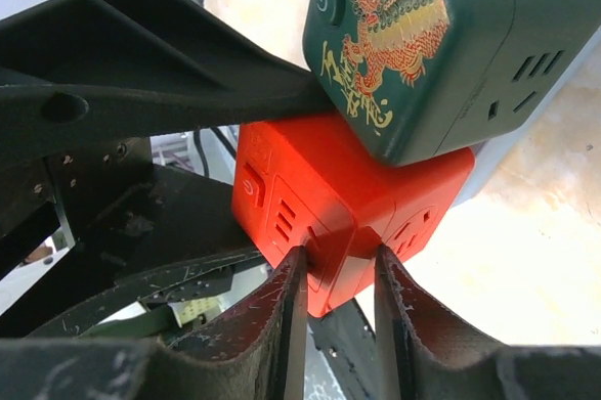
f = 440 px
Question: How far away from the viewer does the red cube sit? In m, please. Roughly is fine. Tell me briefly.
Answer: Measured from the camera, the red cube is 0.13 m away.

